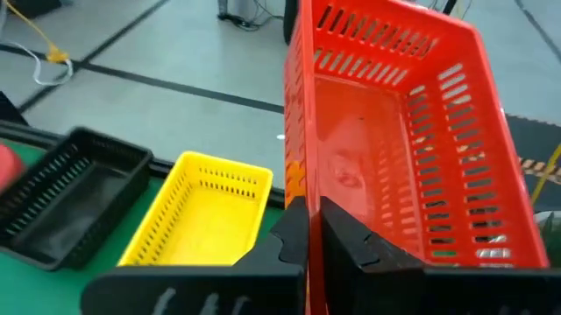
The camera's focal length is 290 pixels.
**Depth reading at the spot at pixel [218, 72] in centimeters?**
About 189.2 centimetres from the camera.

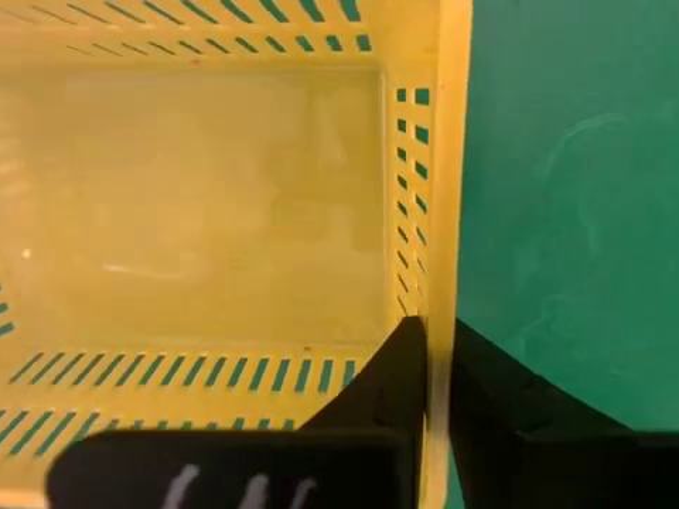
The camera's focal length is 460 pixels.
**Depth reading at the spot at pixel [144, 51] in centimeters?**
About 13.6 centimetres from the camera.

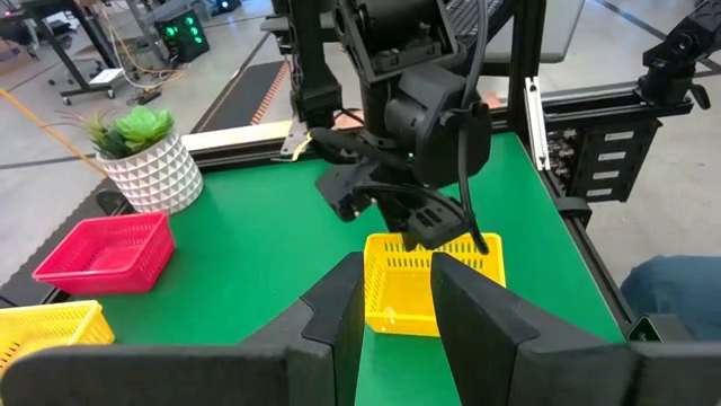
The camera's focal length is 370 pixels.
**Depth reading at the spot at pixel [593, 38] in centimeters?**
About 298.7 centimetres from the camera.

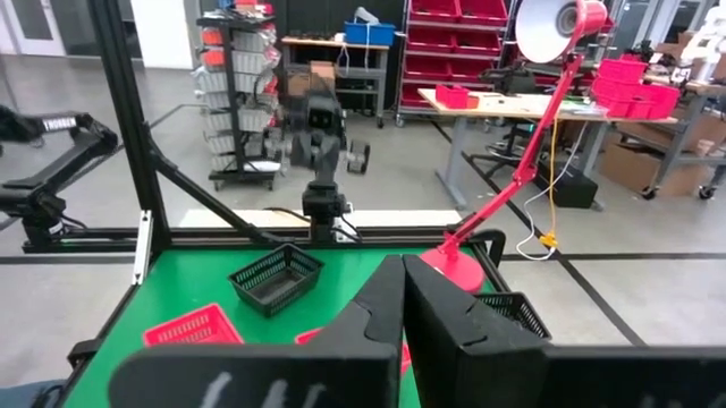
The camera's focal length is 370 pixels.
**Depth reading at the spot at pixel [521, 73] in centimeters?**
About 286.5 centimetres from the camera.

